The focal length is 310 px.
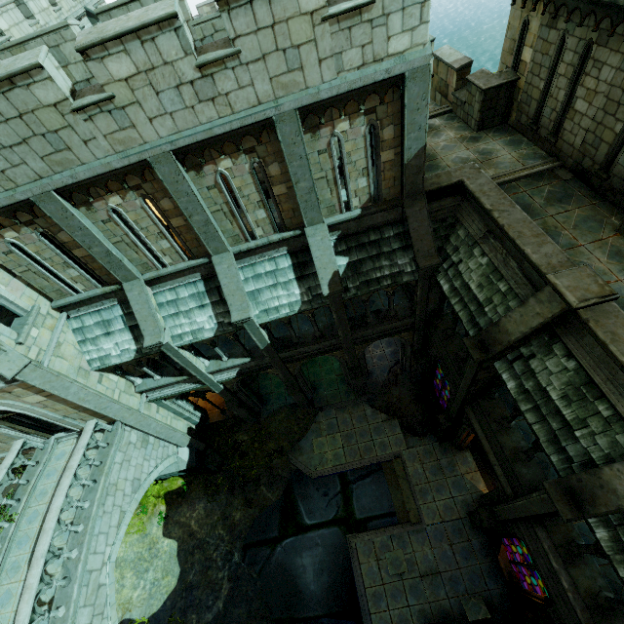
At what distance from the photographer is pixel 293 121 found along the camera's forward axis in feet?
24.6

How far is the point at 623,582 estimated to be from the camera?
228 inches

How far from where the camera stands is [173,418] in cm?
1603

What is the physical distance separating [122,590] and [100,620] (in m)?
6.53

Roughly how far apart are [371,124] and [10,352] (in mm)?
11867

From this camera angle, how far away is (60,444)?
43.2 feet

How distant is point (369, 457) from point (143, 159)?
15.6 metres

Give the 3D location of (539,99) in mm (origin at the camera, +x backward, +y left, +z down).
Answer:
(-10188, -7434, -6924)

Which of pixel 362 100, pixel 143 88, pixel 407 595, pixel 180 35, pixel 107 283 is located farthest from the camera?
pixel 407 595

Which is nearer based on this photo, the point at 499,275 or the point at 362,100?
the point at 362,100

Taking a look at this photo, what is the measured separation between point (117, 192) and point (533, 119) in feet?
44.0

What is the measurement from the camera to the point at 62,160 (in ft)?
24.0

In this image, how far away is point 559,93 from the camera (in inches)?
371

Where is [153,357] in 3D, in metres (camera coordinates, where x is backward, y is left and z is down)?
(-12.42, 6.31, 1.81)

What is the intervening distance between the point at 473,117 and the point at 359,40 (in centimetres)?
772

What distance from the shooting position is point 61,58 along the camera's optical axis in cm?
846

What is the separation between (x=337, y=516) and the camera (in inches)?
591

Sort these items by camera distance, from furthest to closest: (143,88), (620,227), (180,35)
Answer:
(620,227)
(143,88)
(180,35)

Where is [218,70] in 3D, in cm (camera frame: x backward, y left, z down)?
(-652, 195, -504)

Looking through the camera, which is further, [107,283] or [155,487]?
[155,487]

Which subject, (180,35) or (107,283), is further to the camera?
(107,283)

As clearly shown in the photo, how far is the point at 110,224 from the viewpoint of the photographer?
902 cm

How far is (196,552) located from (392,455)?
35.2ft
